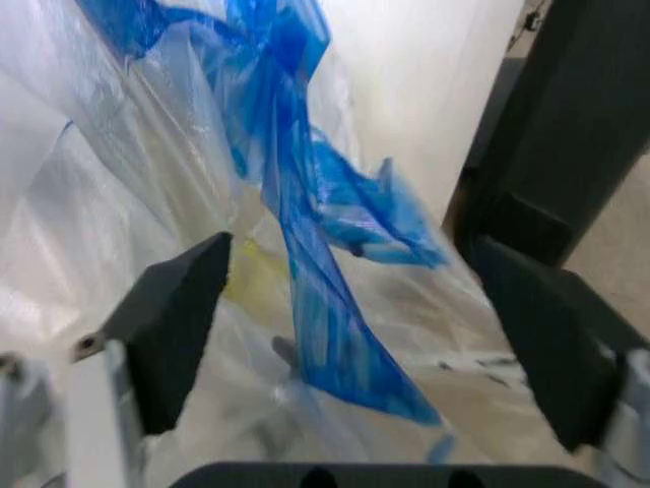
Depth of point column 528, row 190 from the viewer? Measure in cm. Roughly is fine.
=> 62
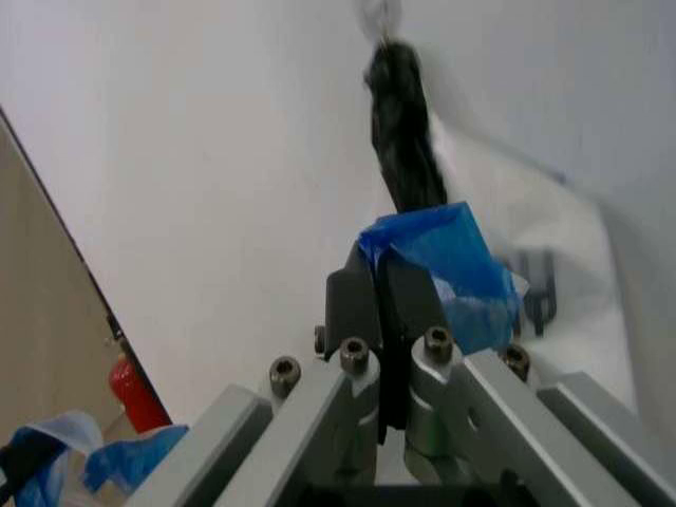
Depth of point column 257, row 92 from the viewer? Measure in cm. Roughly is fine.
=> 44
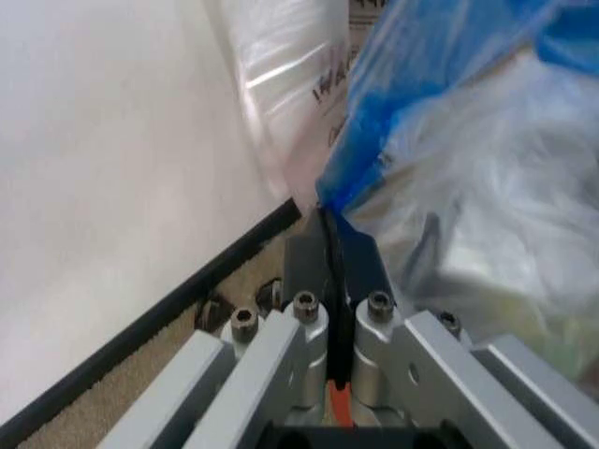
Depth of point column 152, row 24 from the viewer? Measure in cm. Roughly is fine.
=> 22
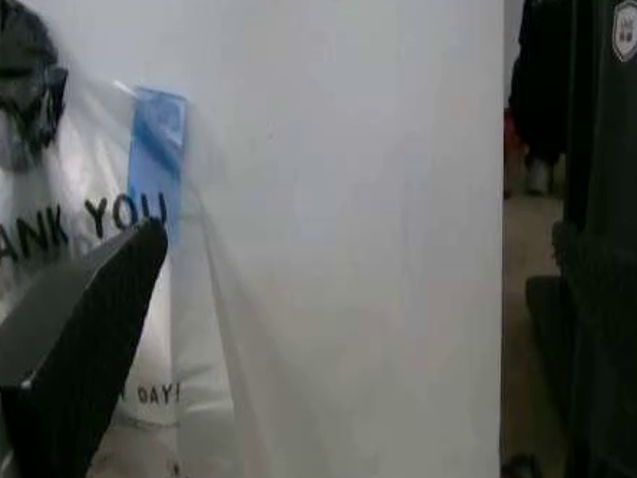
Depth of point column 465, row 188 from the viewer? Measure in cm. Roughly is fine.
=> 48
